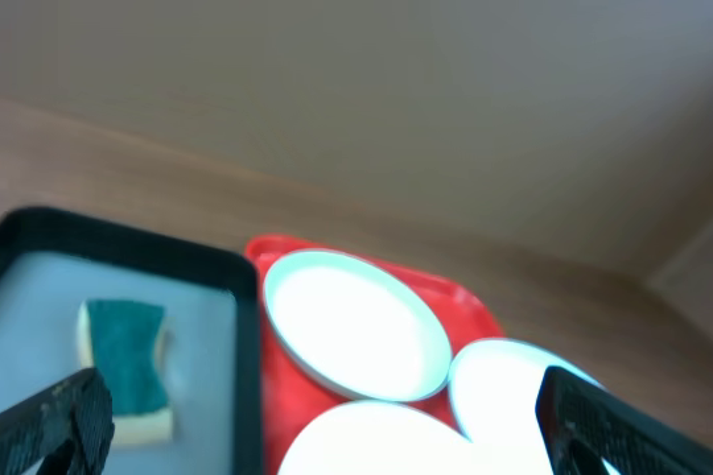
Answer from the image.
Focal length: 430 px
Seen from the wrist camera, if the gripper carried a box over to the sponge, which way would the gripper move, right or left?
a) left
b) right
a
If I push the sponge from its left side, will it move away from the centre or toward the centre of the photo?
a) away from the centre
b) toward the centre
b
